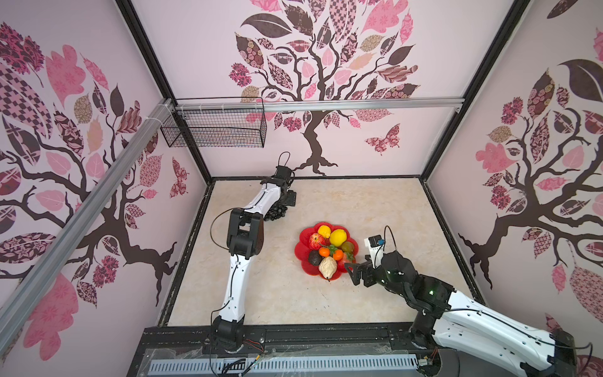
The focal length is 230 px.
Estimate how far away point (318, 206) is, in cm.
112.1
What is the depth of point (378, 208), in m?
1.12
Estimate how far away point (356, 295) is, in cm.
85.2
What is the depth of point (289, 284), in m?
0.88
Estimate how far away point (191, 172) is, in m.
1.09
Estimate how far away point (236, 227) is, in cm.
64.6
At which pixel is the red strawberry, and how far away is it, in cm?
(348, 257), 87.4 cm
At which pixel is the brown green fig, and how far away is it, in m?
(347, 246), 0.908 m
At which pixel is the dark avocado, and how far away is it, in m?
(314, 257), 0.868 m
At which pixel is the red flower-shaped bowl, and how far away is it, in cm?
(302, 250), 93.7 cm
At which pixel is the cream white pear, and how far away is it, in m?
(328, 266), 0.849 m
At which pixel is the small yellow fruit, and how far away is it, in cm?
(324, 230), 96.1 cm
